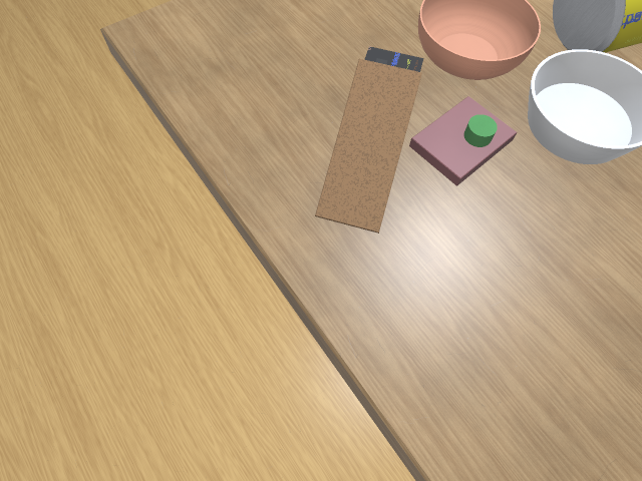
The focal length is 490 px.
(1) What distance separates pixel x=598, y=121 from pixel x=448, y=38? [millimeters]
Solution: 140 mm.
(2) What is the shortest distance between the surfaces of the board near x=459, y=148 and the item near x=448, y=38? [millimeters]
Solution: 14 mm.
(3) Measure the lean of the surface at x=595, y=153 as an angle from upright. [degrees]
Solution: 17°.
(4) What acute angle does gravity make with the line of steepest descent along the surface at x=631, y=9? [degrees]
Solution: 33°.
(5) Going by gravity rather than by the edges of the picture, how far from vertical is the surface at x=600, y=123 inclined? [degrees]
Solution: 90°.
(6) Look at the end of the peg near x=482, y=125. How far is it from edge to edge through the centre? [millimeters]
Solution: 21 mm.
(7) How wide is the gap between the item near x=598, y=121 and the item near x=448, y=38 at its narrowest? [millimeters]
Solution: 12 mm.
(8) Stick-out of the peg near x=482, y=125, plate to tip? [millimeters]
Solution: 12 mm.
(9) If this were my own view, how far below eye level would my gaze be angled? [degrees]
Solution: 62°.
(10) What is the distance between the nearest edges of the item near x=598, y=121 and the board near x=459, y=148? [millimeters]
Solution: 14 mm.
